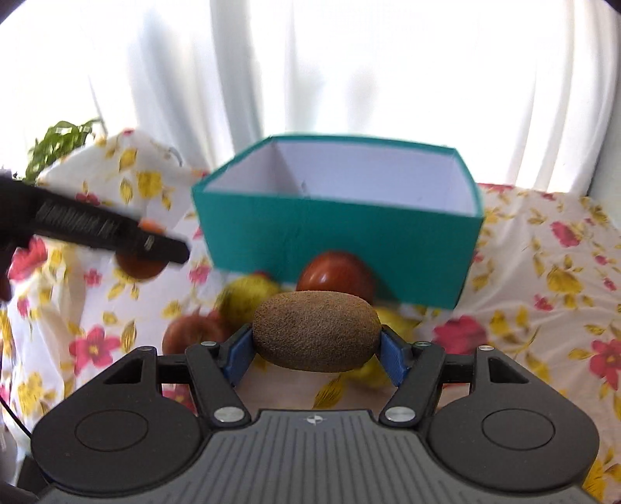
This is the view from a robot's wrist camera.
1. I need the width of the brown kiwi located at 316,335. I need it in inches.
1.3 inches
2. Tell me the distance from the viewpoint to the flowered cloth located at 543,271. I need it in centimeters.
30.2 centimeters
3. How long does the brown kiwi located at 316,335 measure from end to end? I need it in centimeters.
5.3 centimeters
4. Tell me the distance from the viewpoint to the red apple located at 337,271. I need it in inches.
9.3 inches
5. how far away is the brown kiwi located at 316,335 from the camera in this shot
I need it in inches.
4.3 inches
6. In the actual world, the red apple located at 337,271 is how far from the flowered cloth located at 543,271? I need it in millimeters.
298 millimeters
